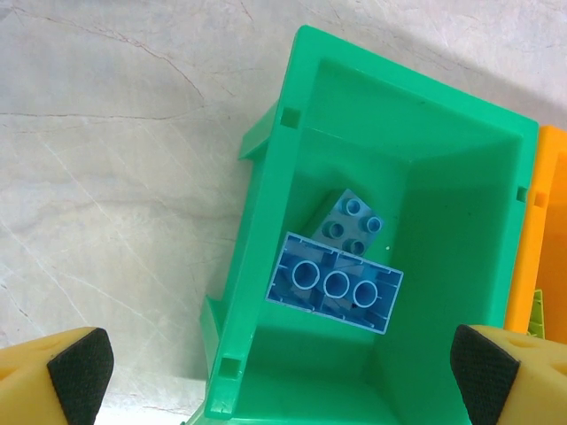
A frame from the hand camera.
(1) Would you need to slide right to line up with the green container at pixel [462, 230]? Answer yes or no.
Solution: yes
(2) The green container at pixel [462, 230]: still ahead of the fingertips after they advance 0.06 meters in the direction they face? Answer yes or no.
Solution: yes
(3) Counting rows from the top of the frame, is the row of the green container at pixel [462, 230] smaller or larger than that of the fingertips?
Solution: smaller
